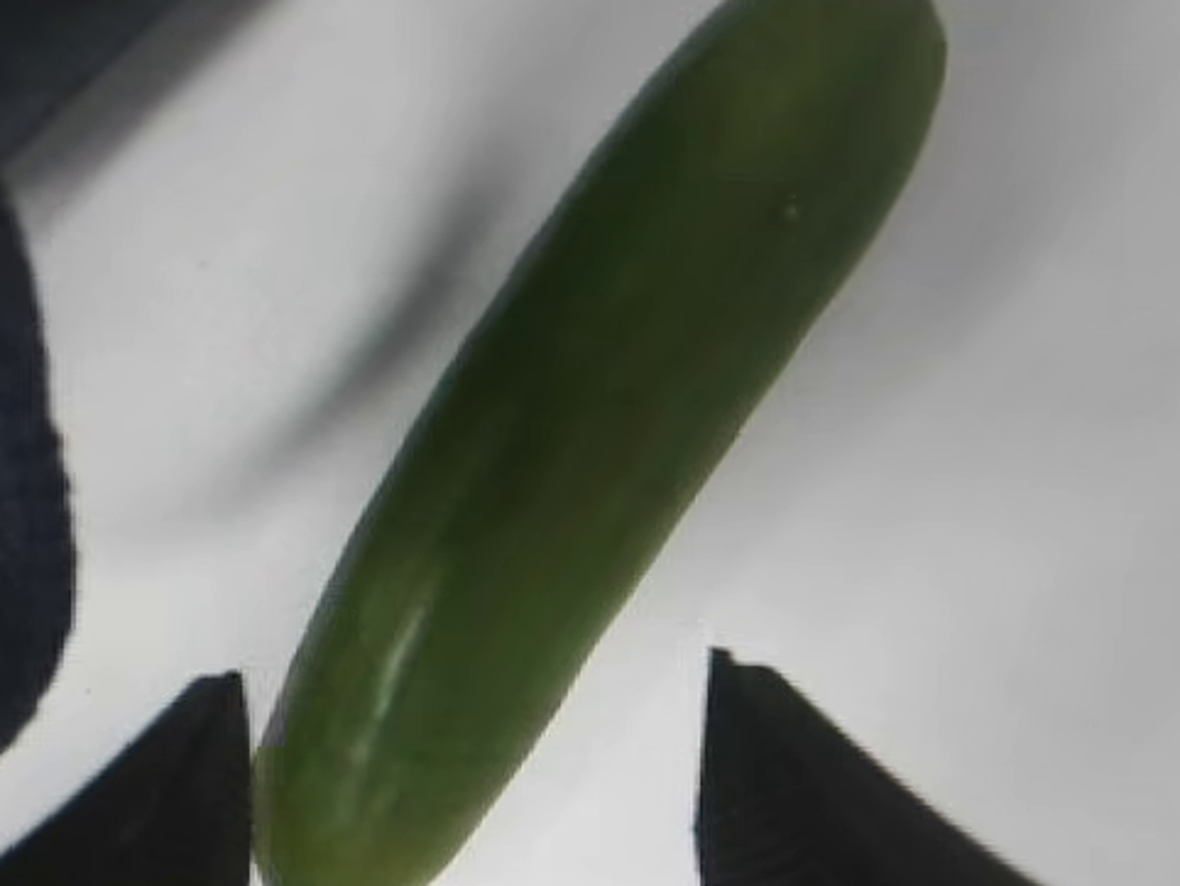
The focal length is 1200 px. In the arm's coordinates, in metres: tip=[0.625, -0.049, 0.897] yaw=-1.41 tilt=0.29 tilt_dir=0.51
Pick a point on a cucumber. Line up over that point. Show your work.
Cucumber: at (669, 287)
Spot straight below the gripper: (509, 622)
Error right in the image ~ 0.022 m
Error up in the image ~ 0.048 m
Image right, in the arm's axes = (cos(yaw), sin(yaw)) = (cos(-1.41), sin(-1.41)) = (0.160, -0.987)
Image up, in the arm's axes = (-sin(yaw), cos(yaw)) = (0.987, 0.160)
Move = error right * image right + error up * image up = 0.022 * (0.160, -0.987) + 0.048 * (0.987, 0.160) = (0.051, -0.014) m
Target = tip + move = (0.625, -0.049) + (0.051, -0.014) = (0.676, -0.063) m
Distance to move = sqrt(0.051**2 + (-0.014)**2) = 0.053 m
Lined up before the move (within 0.02 m)? 0.053 >= 0.02, so no
